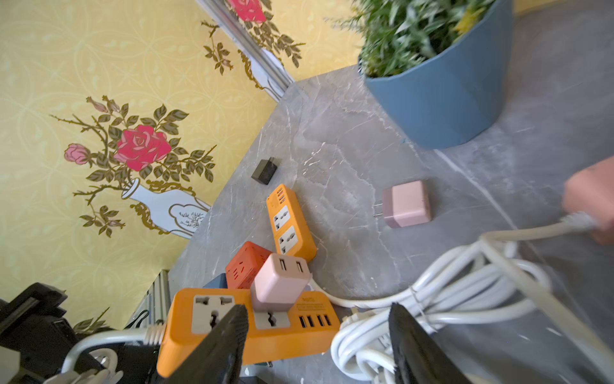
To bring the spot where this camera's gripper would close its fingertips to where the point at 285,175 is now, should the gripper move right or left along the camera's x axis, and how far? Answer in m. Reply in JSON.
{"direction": "left", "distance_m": 0.060}

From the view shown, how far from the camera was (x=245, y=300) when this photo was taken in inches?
7.36

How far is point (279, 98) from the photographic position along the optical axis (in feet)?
2.56

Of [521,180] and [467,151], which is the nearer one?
[521,180]

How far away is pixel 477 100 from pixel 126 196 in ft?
2.60

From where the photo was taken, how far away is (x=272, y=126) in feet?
2.23

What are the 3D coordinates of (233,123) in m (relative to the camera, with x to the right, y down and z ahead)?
(-0.261, -0.215, 0.716)

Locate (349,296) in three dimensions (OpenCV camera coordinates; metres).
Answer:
(0.044, 0.113, 0.254)

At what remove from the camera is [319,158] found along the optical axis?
1.410 ft

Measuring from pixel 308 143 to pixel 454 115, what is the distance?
0.31m

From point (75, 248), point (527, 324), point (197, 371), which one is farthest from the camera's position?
point (75, 248)

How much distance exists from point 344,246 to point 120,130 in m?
0.66

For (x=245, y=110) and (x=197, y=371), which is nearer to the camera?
(x=197, y=371)

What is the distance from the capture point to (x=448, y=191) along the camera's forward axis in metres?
0.24

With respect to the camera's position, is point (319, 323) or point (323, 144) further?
point (323, 144)

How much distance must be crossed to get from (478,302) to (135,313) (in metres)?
0.86

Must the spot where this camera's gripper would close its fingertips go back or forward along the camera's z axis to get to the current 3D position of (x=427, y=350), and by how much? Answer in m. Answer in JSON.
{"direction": "back", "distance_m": 0.028}

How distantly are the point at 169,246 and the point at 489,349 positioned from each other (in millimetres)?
789

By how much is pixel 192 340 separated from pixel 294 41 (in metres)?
0.65

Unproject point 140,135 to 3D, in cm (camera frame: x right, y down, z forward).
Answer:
(-47.5, -14.8, 59.3)

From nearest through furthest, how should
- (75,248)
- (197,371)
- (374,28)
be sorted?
(197,371)
(374,28)
(75,248)

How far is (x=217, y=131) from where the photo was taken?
696 millimetres

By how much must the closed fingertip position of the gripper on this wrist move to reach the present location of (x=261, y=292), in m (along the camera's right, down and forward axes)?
(-0.043, 0.027, 0.084)

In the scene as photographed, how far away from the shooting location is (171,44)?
594mm

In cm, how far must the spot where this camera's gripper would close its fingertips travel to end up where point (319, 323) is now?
13.9

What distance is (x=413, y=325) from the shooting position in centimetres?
7.8

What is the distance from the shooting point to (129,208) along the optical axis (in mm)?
611
